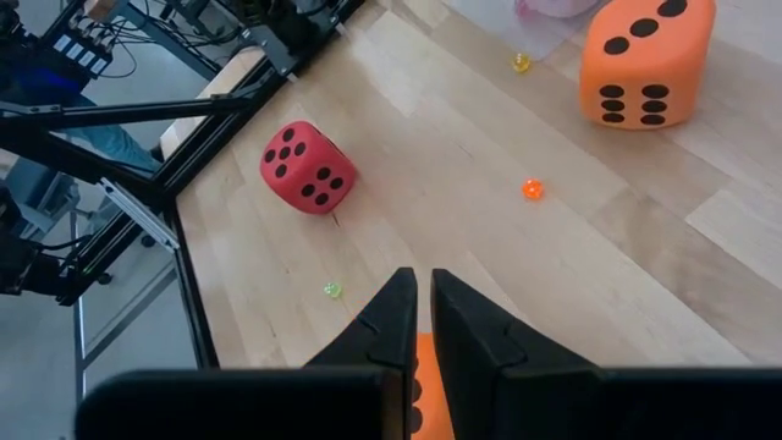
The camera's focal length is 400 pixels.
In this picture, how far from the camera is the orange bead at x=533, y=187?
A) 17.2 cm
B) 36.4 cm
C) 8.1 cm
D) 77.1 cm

B) 36.4 cm

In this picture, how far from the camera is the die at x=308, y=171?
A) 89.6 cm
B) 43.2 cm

B) 43.2 cm

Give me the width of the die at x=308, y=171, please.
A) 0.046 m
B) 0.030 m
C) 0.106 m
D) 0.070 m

C) 0.106 m

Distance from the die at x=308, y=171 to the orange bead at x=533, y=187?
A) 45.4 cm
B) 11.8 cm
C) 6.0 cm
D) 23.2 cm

D) 23.2 cm

